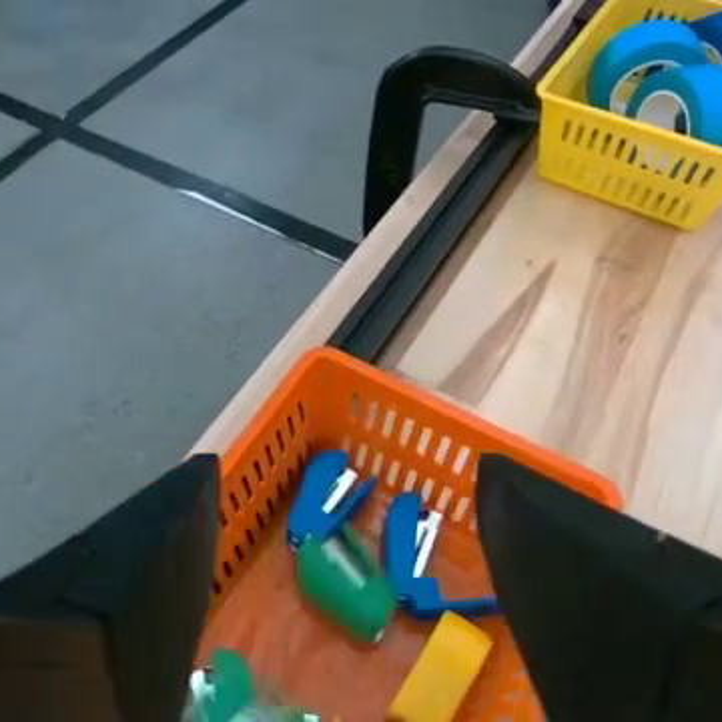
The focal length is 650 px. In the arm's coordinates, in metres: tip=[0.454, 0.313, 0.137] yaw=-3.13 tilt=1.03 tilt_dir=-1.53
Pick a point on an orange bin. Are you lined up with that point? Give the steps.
Orange bin: pixel (309, 392)
Where the gripper would land, going straight down: (342, 683)
Offset right in the picture ≈ -0.009 m
Offset up in the picture ≈ 0.088 m
Picture right, in the arm's axes = (cos(yaw), sin(yaw)) = (cos(-3.13), sin(-3.13)) = (-1.000, -0.012)
Picture up, in the arm's axes = (-sin(yaw), cos(yaw)) = (0.012, -1.000)
Move = offset right × picture right + offset up × picture up = -0.009 × (-1.000, -0.012) + 0.088 × (0.012, -1.000) = (0.010, -0.088) m
Goal = tip + move = (0.454, 0.313) + (0.010, -0.088) = (0.464, 0.225) m
Distance to move = √(0.010² + (-0.088)²) = 0.089 m
Lined up (within 0.02 m)? 0.089 ≥ 0.02, so no
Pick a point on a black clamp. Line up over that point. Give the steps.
Black clamp: pixel (420, 101)
Where the gripper would land, going straight down: (342, 683)
Offset right in the picture ≈ 0.061 m
Offset up in the picture ≈ 0.317 m
Picture right, in the arm's axes = (cos(yaw), sin(yaw)) = (cos(-3.13), sin(-3.13)) = (-1.000, -0.012)
Picture up, in the arm's axes = (-sin(yaw), cos(yaw)) = (0.012, -1.000)
Move = offset right × picture right + offset up × picture up = 0.061 × (-1.000, -0.012) + 0.317 × (0.012, -1.000) = (-0.057, -0.318) m
Goal = tip + move = (0.454, 0.313) + (-0.057, -0.318) = (0.397, -0.005) m
Distance to move = √((-0.057)² + (-0.318)²) = 0.323 m
Lined up already (within 0.02 m)? 0.323 ≥ 0.02, so no
